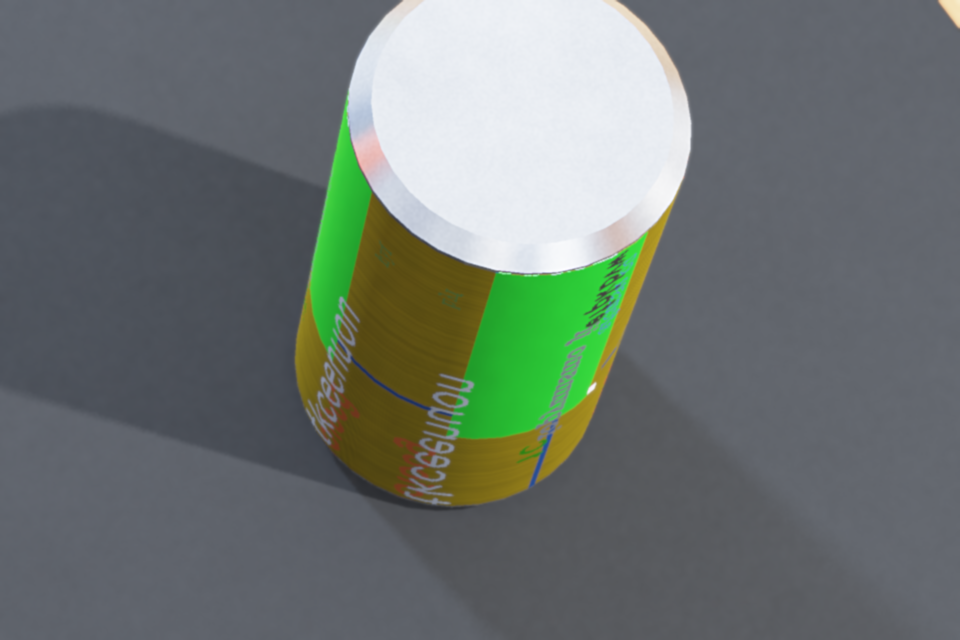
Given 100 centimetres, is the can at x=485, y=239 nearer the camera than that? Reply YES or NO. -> YES
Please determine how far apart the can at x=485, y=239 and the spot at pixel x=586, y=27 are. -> 5.1 centimetres
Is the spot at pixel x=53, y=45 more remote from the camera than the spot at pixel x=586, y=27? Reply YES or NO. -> YES
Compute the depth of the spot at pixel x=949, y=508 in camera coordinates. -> 87.2 centimetres
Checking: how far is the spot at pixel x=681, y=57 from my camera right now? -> 91.2 centimetres
